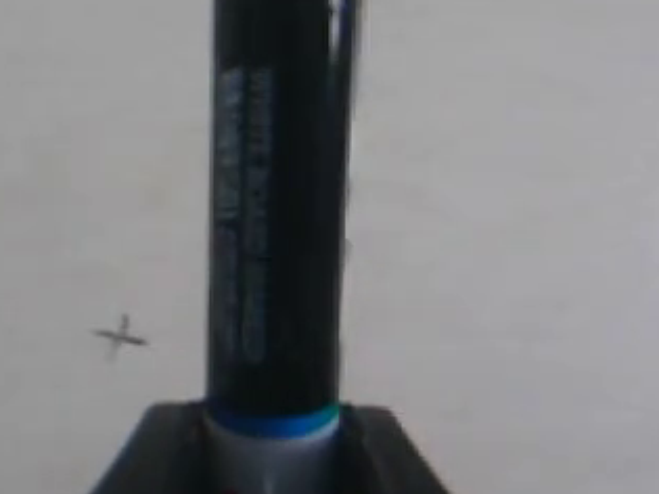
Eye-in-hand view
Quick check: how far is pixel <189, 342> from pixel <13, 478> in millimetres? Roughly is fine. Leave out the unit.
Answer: 41
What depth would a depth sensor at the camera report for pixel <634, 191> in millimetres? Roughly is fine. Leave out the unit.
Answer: 226
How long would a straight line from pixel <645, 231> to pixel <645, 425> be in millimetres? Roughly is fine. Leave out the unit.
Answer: 42
